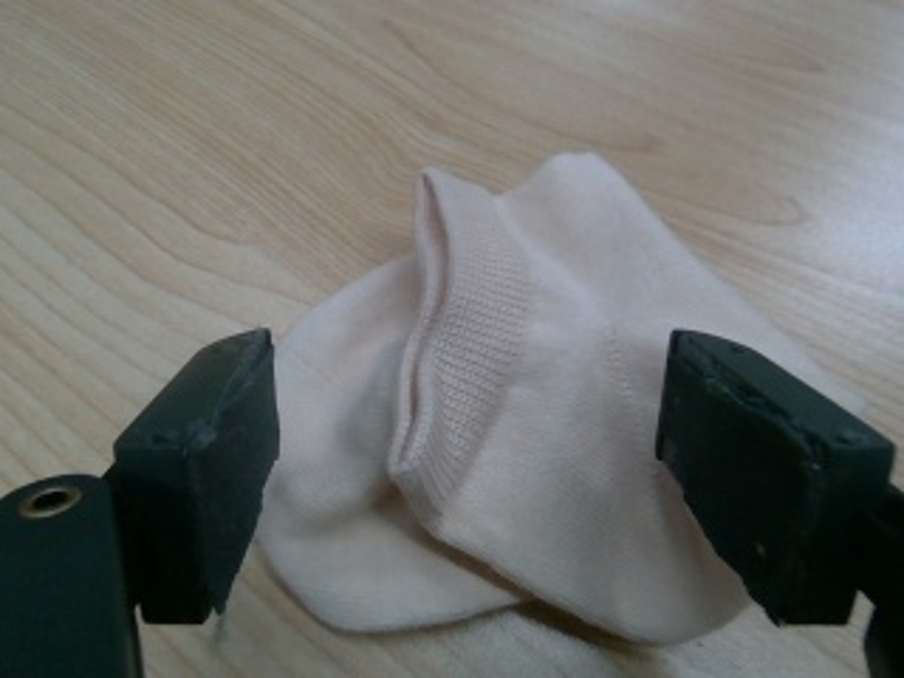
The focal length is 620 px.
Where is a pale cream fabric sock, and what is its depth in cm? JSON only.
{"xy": [467, 374], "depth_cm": 10.8}
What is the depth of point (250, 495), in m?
0.081
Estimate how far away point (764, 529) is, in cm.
7.1
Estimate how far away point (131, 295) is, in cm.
14.5
